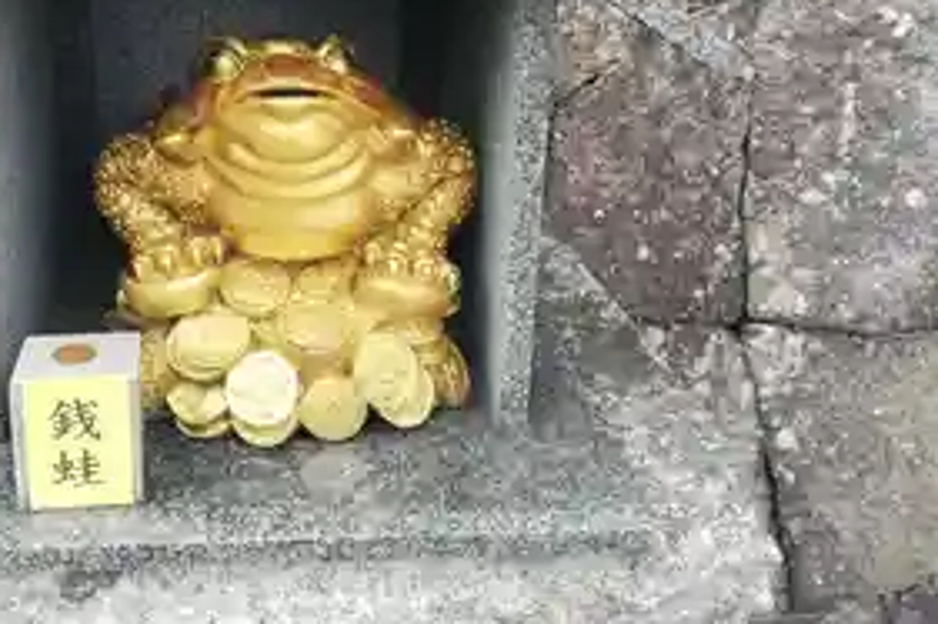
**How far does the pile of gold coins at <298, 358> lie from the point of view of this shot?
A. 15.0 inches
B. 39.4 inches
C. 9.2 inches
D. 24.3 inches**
B

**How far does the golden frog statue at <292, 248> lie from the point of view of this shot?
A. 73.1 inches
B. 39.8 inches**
B

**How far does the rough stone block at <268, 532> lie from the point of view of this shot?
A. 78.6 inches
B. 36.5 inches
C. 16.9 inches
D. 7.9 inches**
B

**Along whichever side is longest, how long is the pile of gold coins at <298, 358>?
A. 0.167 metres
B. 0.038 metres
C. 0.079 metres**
A

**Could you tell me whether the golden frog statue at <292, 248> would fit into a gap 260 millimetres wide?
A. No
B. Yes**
B

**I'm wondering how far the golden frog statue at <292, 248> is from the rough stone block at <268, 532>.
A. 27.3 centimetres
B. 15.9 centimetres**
B

